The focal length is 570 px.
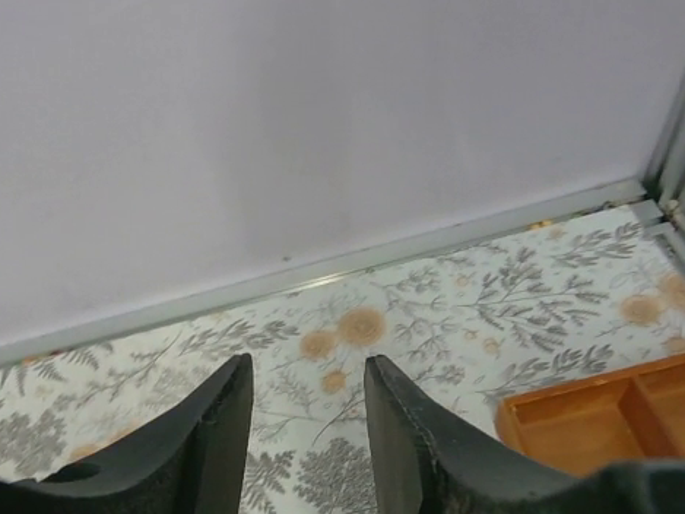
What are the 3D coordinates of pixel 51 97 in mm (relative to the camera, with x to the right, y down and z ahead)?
(-191, -105, 371)

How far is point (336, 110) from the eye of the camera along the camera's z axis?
43.3 cm

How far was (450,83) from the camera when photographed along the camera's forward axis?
1.441 ft

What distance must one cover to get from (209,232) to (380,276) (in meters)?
0.16

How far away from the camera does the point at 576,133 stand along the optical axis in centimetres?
50.7

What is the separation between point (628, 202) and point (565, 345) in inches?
7.00

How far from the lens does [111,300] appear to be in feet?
1.73

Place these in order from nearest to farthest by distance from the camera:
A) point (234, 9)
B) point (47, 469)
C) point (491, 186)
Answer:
point (234, 9)
point (47, 469)
point (491, 186)

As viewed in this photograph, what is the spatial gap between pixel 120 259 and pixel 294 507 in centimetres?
25.8

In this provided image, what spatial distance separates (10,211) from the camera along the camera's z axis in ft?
1.41

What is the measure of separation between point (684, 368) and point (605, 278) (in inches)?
4.46

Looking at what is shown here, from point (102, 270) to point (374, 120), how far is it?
0.883 feet

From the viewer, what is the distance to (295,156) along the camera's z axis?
0.46 metres

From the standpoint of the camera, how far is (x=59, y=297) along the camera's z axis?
0.51 m

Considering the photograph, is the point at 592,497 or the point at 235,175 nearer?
the point at 592,497

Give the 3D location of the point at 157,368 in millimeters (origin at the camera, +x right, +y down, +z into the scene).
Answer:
(-164, 98, 490)

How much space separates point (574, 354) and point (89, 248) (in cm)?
40.3

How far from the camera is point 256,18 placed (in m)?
0.37

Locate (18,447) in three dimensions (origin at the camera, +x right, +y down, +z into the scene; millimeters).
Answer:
(-277, 163, 460)

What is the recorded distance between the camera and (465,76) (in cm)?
43.8

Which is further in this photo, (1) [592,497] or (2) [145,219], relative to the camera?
(2) [145,219]

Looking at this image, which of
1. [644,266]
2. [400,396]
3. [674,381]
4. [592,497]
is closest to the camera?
[592,497]
